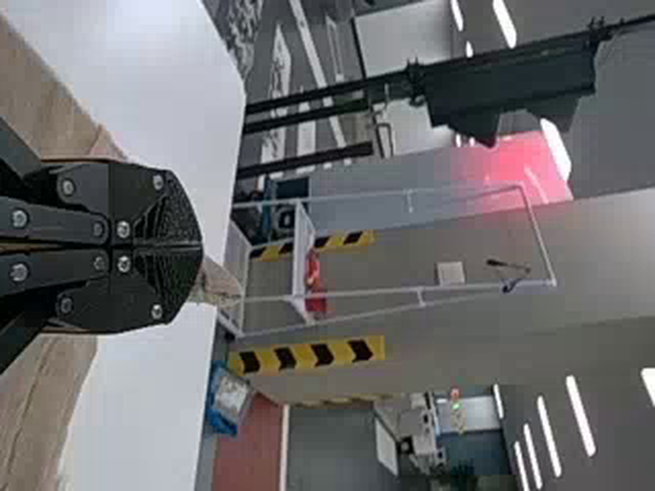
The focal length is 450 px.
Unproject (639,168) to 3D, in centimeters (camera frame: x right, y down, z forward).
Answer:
(234.9, -57.8, 319.6)

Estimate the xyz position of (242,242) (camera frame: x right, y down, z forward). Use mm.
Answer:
(-459, -17, 2450)

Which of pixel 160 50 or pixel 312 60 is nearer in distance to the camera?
pixel 160 50

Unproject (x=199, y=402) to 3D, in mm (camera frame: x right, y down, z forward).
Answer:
(-136, 167, 480)

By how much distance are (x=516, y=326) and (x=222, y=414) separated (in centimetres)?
137.4

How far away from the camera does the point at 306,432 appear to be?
10.981 feet

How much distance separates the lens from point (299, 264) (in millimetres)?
2102

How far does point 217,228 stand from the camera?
0.583 meters

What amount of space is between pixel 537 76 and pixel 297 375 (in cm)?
185.7

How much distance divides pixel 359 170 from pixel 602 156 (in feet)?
8.124

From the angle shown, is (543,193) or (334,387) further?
(334,387)

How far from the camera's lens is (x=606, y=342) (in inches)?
81.37

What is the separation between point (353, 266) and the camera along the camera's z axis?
7.930ft

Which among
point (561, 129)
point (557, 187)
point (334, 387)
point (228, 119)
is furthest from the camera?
point (334, 387)

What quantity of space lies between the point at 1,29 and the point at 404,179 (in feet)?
7.991

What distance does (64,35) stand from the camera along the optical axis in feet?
1.215

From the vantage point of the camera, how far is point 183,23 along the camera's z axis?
579 millimetres

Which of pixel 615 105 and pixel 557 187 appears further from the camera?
pixel 615 105

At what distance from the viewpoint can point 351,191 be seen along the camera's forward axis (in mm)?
2698

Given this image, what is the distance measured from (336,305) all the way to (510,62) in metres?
1.404

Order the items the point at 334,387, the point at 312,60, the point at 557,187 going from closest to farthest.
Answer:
the point at 557,187, the point at 334,387, the point at 312,60

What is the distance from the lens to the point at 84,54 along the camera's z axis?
390mm

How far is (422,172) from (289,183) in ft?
2.775
